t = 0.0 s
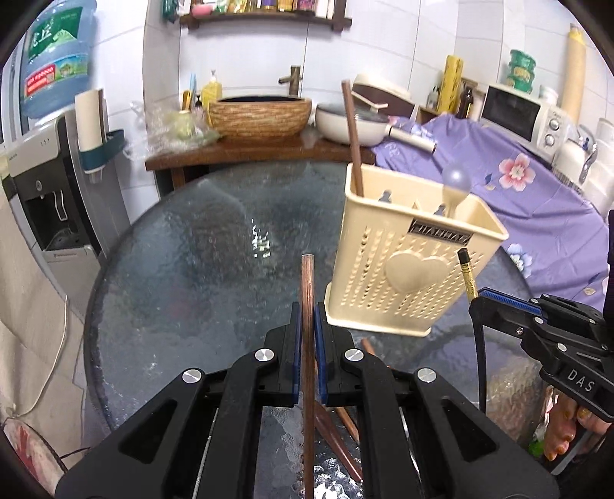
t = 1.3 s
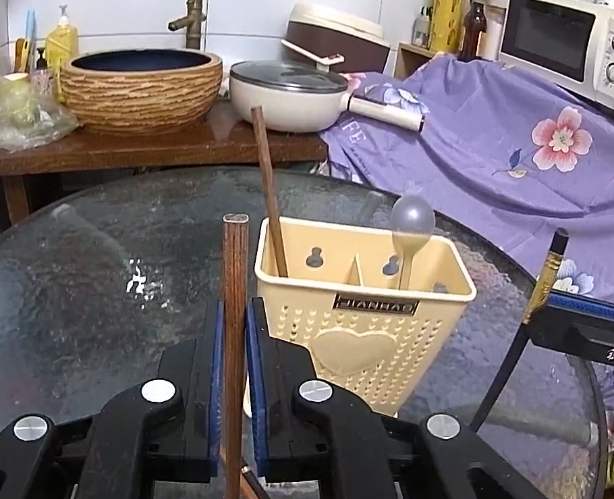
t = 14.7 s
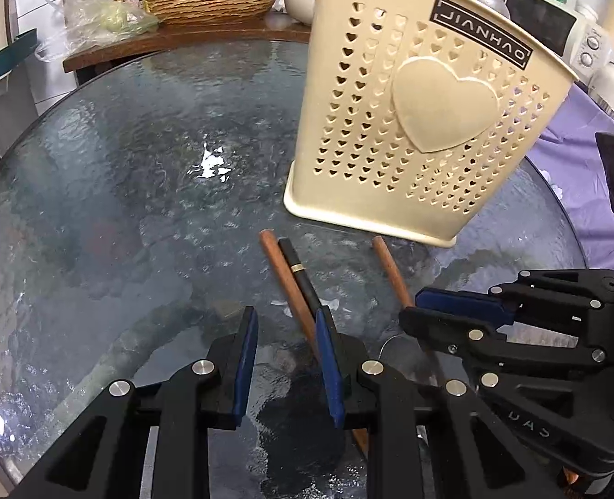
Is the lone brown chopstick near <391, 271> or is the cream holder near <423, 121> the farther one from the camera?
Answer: lone brown chopstick
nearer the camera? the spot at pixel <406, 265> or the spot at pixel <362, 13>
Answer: spot at pixel <362, 13>
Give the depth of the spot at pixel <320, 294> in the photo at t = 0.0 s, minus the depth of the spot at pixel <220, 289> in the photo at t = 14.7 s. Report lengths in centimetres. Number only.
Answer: 13.7
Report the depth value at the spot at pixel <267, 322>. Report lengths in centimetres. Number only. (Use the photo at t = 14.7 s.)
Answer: 14.2
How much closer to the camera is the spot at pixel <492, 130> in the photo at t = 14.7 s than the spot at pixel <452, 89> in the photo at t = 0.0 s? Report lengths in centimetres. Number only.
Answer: 73.4
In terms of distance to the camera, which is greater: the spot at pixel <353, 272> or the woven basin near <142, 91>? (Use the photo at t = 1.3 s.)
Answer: woven basin near <142, 91>
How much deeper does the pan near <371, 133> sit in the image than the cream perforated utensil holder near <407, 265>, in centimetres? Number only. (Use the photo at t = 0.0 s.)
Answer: 54.8
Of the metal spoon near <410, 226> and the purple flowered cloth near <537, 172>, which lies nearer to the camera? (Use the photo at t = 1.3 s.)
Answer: metal spoon
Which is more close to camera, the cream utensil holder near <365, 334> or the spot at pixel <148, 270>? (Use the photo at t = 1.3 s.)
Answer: cream utensil holder near <365, 334>
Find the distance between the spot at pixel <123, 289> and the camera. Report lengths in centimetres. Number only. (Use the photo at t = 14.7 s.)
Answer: 13.4
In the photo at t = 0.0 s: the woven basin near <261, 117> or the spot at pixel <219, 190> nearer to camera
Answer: spot at pixel <219, 190>
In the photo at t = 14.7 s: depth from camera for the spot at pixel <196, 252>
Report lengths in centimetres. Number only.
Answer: 15.8
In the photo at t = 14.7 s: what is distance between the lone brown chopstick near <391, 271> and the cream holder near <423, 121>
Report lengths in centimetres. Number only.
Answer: 9.0
